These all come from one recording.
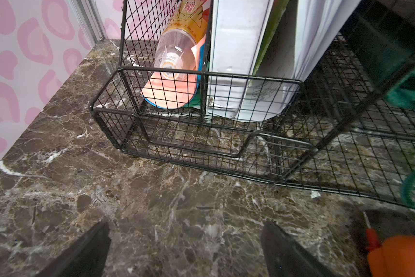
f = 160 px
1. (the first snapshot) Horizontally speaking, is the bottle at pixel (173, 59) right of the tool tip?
no
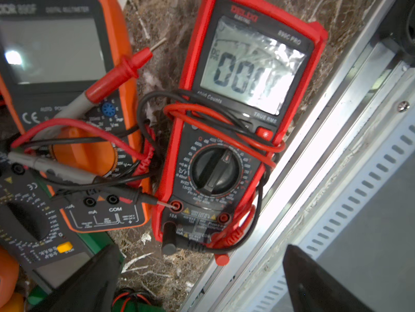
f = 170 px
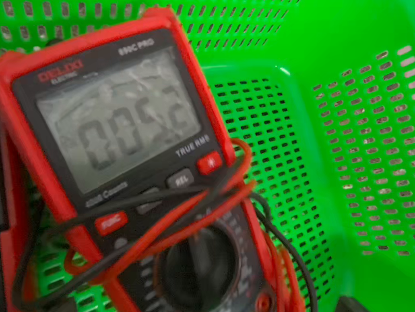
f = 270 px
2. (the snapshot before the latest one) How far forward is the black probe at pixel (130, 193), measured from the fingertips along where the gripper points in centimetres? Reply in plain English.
It's 4.1 cm.
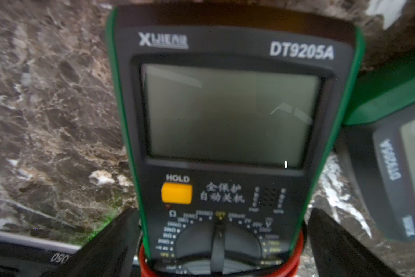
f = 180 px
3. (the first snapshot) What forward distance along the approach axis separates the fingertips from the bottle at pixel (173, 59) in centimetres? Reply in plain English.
Around 17.9 cm forward.
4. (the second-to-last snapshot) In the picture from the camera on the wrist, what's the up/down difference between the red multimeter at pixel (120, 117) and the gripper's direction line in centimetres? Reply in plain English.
5.3 cm up.
